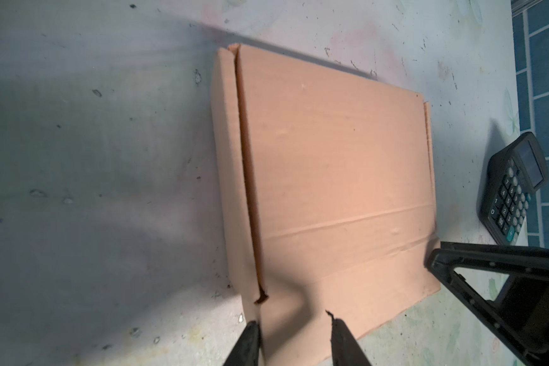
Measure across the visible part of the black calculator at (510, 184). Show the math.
True size ~ 15.3 cm
Endpoints: (488, 230), (535, 136)
Size in the image = sqrt((535 - 488)**2 + (230 - 136)**2) = 105 px
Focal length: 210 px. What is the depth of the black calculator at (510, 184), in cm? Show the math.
Depth = focal length * true size / size in the image = 210 * 15.3 / 105 = 30.6 cm
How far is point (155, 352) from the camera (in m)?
0.108
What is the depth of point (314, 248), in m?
0.106
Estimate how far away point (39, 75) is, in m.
0.091
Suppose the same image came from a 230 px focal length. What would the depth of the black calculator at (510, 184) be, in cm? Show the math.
Depth = focal length * true size / size in the image = 230 * 15.3 / 105 = 33.5 cm
